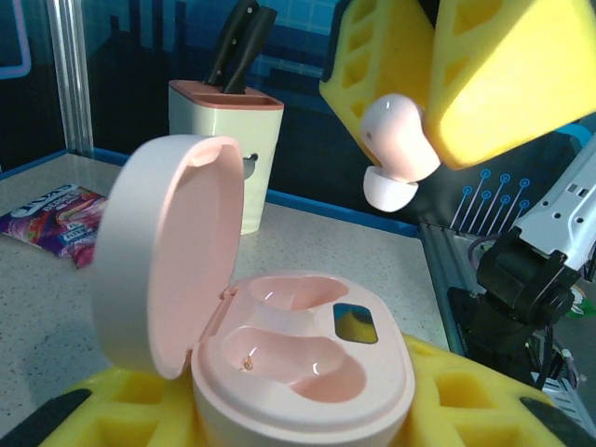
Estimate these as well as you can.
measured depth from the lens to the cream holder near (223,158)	8.0cm
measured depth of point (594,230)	34.3cm
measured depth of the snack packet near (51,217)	45.5cm
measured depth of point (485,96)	7.2cm
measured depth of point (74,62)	68.0cm
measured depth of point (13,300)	38.0cm
